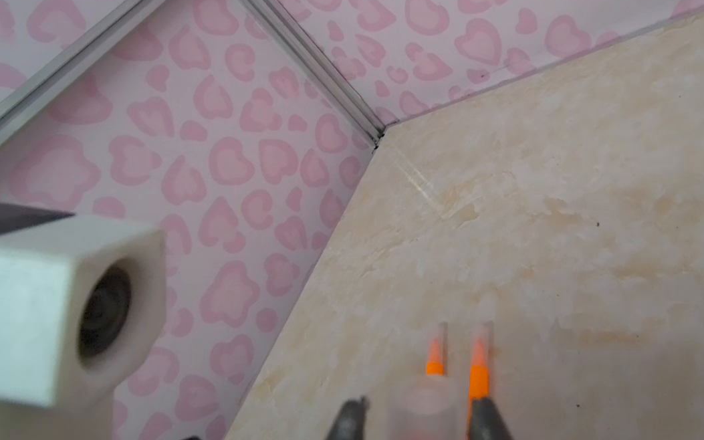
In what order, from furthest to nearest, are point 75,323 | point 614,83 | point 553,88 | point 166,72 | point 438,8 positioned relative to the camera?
point 166,72, point 438,8, point 553,88, point 614,83, point 75,323

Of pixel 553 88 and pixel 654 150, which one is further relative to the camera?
pixel 553 88

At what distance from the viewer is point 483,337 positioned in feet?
1.29

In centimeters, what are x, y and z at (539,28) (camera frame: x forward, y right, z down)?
(55.8, 25.6, -24.2)

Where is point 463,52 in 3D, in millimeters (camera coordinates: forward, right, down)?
(650, 173, -240)

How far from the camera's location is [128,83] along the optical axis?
2.123ft

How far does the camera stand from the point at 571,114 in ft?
1.55

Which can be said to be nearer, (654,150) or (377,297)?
(654,150)

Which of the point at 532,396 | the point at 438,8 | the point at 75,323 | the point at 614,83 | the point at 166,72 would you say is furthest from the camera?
the point at 166,72

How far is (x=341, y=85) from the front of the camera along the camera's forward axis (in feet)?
2.70

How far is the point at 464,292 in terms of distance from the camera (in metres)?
0.44

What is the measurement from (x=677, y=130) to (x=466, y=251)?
0.23m

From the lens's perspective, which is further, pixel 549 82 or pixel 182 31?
pixel 182 31

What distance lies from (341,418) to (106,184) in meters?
0.62

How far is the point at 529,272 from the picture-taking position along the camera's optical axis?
39.5cm

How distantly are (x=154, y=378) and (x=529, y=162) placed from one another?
21.30 inches

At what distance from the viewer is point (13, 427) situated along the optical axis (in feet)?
0.34

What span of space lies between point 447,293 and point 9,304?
40.4 centimetres

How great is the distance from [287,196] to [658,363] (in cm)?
59.7

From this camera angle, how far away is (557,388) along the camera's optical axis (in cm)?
32.1

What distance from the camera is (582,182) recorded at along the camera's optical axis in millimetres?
407

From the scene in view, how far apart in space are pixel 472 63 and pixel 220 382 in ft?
1.88

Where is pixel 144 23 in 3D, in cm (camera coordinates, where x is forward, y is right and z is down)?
(65.9, -28.9, -26.4)
